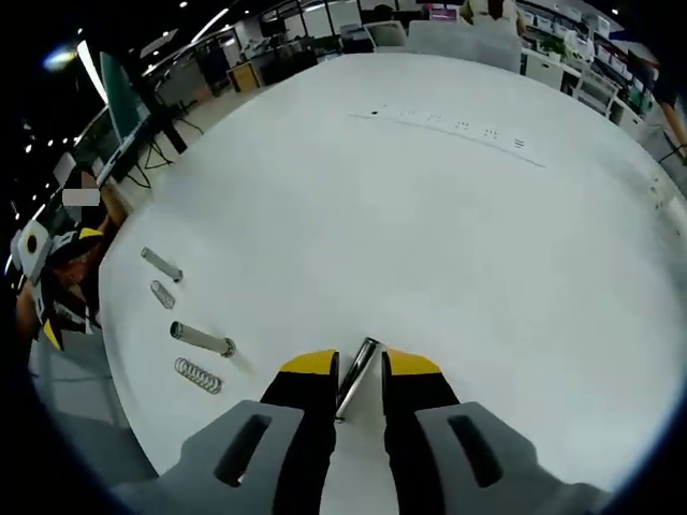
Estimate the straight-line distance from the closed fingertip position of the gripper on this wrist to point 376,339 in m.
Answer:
0.021

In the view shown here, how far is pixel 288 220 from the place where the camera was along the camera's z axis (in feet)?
0.710

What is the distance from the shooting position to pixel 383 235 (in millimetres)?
186

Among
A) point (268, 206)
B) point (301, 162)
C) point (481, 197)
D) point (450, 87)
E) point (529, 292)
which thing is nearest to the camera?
point (529, 292)

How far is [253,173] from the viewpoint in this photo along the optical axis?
28.3 cm

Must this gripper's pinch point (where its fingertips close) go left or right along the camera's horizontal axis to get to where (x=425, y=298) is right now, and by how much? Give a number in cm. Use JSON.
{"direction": "right", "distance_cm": 4.7}

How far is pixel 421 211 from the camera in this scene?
192 mm

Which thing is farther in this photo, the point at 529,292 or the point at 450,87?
the point at 450,87

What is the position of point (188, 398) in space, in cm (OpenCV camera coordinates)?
(-14.8, 13.2, 13.2)

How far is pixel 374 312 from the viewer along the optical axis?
6.03 inches

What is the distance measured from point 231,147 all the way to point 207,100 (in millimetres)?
6228

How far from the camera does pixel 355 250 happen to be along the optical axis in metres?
0.183

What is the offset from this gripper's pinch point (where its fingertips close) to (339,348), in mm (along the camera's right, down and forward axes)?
(-13, 3, 18)

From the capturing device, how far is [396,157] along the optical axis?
24.0 centimetres

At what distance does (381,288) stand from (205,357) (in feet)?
0.538

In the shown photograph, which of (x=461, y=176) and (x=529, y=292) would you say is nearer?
(x=529, y=292)

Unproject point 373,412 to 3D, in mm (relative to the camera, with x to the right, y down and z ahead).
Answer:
(13, 100, 116)

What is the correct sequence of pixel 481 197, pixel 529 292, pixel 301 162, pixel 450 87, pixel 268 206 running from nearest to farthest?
pixel 529 292 → pixel 481 197 → pixel 268 206 → pixel 301 162 → pixel 450 87

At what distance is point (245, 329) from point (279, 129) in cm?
34.4

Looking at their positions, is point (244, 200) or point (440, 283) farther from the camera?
point (244, 200)

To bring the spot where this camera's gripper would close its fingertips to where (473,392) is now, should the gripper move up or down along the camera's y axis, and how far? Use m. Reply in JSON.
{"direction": "down", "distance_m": 0.027}

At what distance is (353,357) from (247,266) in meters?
0.127

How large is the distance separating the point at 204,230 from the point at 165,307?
108mm

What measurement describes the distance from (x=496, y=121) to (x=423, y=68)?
1.295 ft

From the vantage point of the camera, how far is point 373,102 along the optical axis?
0.345 meters

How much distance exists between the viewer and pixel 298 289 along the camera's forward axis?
0.174 meters

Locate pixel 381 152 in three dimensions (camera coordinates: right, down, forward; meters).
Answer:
(0.034, -0.118, 0.249)
